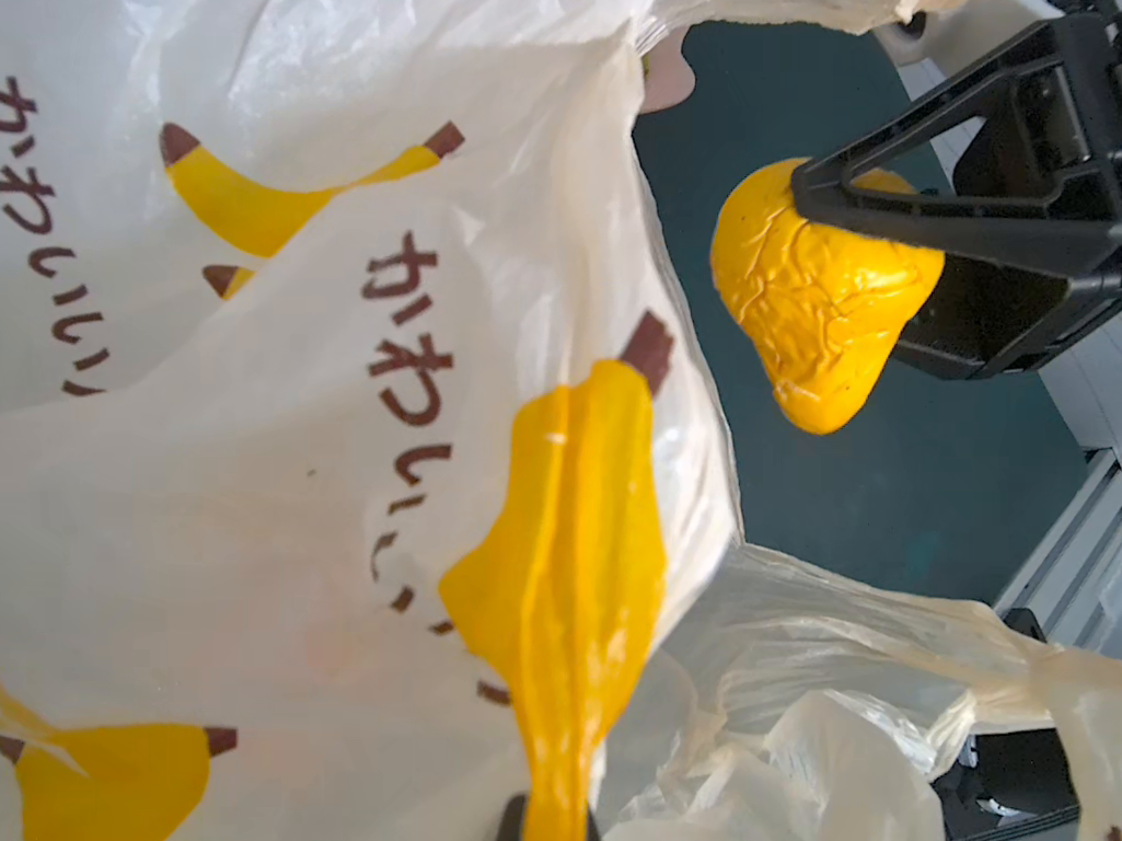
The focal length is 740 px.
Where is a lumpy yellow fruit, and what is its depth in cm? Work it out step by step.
Position in the image: (811, 303)
Endpoints: (714, 236), (890, 353)
Size in the image = √((890 - 714)² + (353 - 236)²) = 211 px
Physical size ≈ 6.6 cm
Depth = focal length · physical size / size in the image = 740 · 6.6 / 211 = 23.1 cm
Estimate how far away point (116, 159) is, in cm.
14.3
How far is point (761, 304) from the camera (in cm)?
23.5
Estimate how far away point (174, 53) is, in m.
0.138
